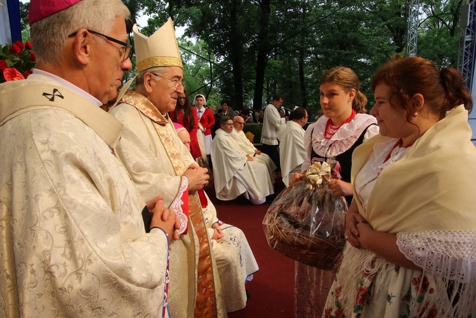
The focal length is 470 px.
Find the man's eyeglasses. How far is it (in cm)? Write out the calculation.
Location: (124, 45)
Edges: (73, 32), (131, 51)
Apparent span = √((131 − 73)² + (51 − 32)²) = 61 px
Physical span ≈ 15.8 cm
Depth = focal length × physical span ÷ apparent span = 470 × 15.8 ÷ 61 = 121.7 cm
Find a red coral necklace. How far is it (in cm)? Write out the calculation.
Location: (336, 128)
Edges: (323, 134), (356, 112)
Apparent span = √((356 − 323)² + (134 − 112)²) = 40 px
Physical span ≈ 17.2 cm
Depth = focal length × physical span ÷ apparent span = 470 × 17.2 ÷ 40 = 202.1 cm
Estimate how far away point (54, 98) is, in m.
1.09
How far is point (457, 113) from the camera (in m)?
1.31
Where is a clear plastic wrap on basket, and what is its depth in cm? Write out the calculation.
Location: (308, 220)
Edges: (304, 263), (315, 163)
Apparent span = √((315 − 304)² + (263 − 163)²) = 101 px
Physical span ≈ 36.0 cm
Depth = focal length × physical span ÷ apparent span = 470 × 36.0 ÷ 101 = 167.5 cm
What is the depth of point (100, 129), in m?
1.15
